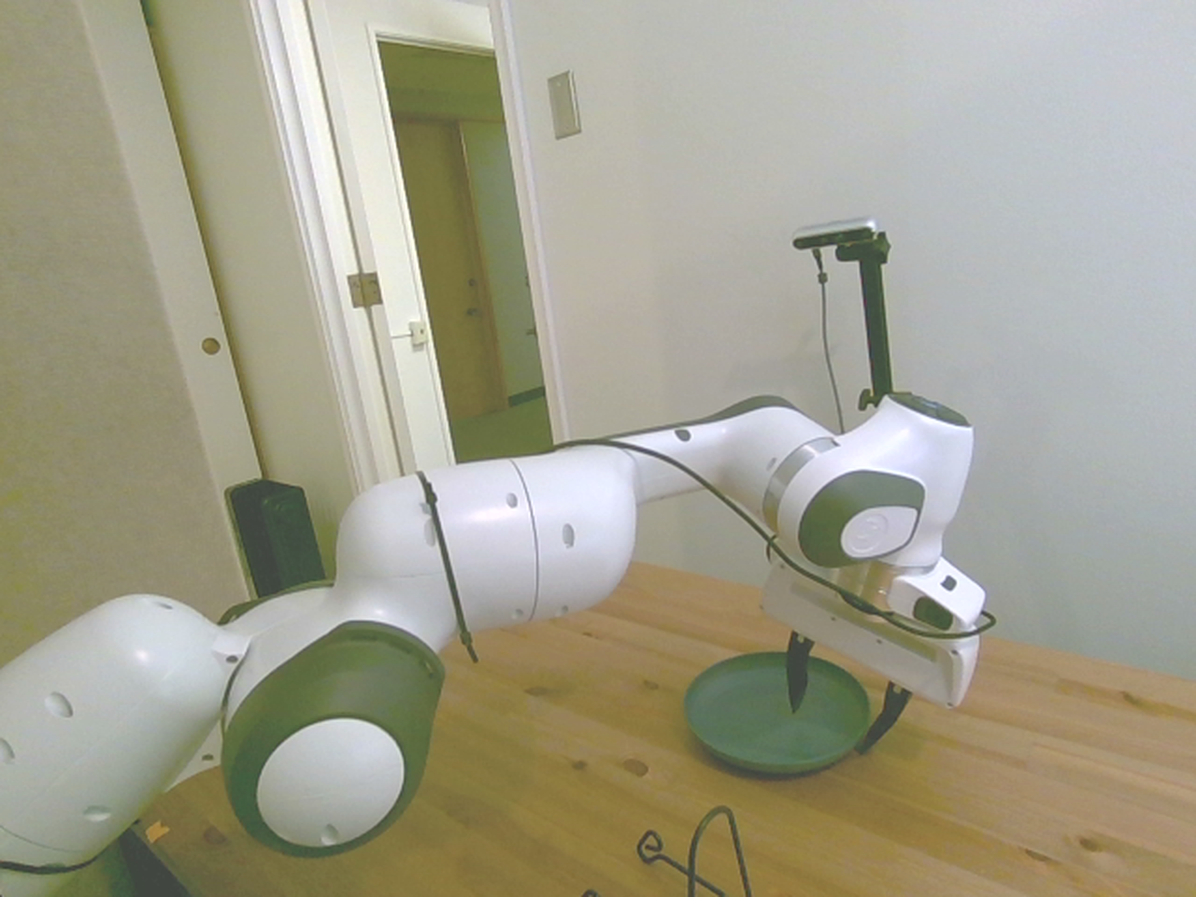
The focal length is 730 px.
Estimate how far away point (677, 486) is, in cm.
61.1
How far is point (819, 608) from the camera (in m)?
0.684
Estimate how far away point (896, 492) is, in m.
0.537
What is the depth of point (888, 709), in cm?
67.2
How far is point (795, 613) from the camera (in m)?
0.703
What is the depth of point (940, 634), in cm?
60.5
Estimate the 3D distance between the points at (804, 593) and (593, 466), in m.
0.319
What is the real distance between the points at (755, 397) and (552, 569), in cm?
29.2
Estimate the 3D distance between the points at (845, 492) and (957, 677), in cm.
21.6
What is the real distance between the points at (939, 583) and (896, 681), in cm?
10.9
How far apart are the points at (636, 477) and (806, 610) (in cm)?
24.9
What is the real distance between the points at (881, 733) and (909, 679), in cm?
7.6
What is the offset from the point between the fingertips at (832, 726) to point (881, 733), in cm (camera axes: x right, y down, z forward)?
3.0, -1.1, -4.7
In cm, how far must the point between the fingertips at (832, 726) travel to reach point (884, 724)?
6.5
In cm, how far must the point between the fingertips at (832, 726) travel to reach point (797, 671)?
6.6
